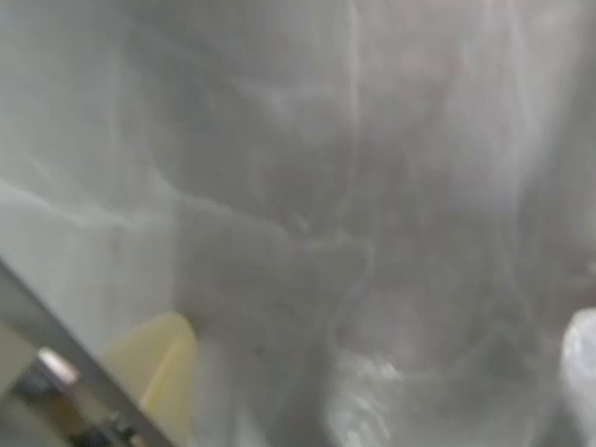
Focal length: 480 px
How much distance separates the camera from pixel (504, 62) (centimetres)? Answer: 7.2
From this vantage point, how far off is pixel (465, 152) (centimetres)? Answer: 7.6
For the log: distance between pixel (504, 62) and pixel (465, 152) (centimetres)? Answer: 1.4
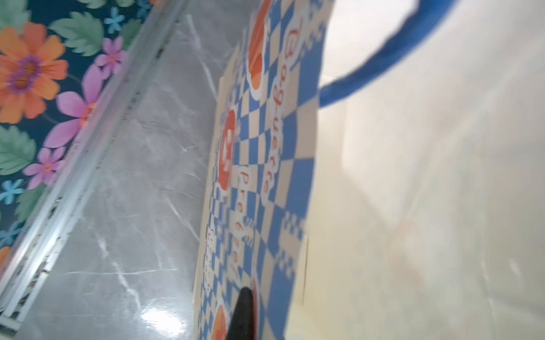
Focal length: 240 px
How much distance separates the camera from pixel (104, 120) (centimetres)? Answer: 32.4
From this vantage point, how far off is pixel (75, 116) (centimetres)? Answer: 31.8
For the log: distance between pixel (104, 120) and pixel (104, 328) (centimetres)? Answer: 25.7
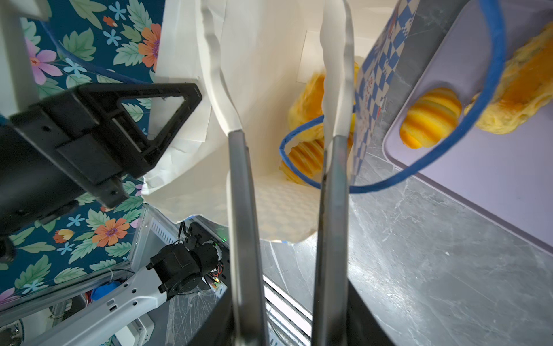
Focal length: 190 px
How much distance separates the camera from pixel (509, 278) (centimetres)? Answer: 28.0
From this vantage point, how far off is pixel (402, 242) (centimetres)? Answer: 33.6
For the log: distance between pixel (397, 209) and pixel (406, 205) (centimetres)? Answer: 1.5
